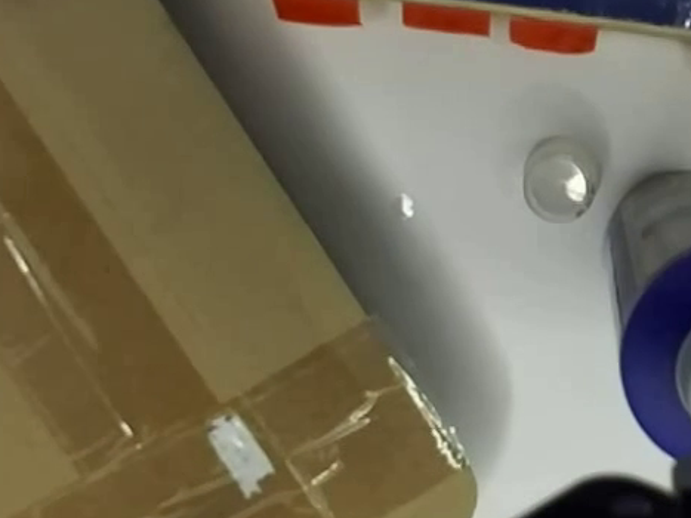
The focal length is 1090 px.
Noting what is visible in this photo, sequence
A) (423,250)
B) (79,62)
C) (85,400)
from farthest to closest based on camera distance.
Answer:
(423,250)
(85,400)
(79,62)

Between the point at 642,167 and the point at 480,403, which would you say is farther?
the point at 480,403

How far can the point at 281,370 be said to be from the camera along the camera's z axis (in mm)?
310

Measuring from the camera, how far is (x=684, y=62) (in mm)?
322

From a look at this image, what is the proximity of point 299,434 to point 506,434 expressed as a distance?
0.260 ft

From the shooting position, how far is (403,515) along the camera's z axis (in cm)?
31.8

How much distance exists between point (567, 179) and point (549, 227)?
1.39 inches

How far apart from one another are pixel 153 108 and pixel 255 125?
0.174ft

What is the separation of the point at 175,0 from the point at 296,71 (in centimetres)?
4.0

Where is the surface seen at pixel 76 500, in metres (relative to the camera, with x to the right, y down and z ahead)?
(-0.075, 0.070, 0.334)

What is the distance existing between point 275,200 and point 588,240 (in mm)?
101

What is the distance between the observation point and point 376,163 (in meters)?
0.34

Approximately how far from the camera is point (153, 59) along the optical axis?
11.78 inches

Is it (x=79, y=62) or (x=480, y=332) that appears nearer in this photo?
(x=79, y=62)

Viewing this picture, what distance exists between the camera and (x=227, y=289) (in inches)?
12.12

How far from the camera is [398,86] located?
33.8 centimetres

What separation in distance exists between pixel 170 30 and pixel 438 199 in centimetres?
9.4

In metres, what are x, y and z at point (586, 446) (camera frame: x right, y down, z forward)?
(0.080, 0.062, 0.353)

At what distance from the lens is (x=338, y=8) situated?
0.32m

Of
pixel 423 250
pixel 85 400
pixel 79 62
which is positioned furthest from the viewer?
pixel 423 250

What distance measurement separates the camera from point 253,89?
0.35 metres

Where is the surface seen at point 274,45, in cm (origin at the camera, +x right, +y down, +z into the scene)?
(-2.0, -6.4, 34.2)
